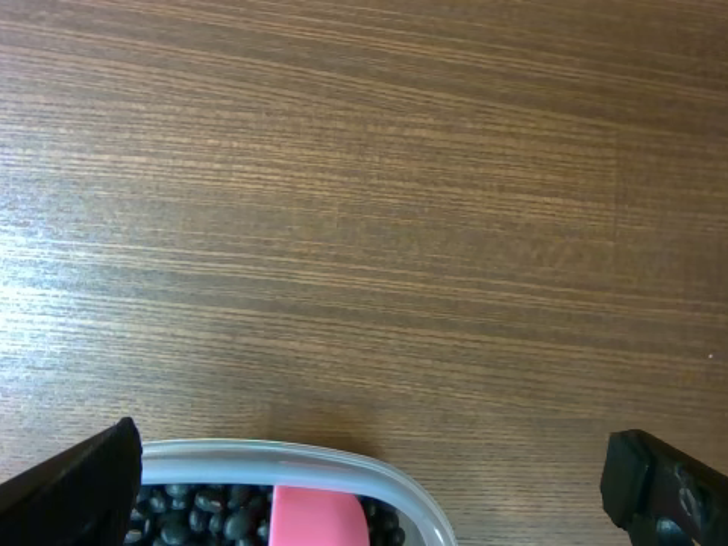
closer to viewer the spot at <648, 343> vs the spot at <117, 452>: The spot at <117, 452>.
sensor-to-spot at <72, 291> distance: 24 cm.
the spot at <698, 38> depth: 26 cm.
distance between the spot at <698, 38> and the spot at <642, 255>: 12 cm.
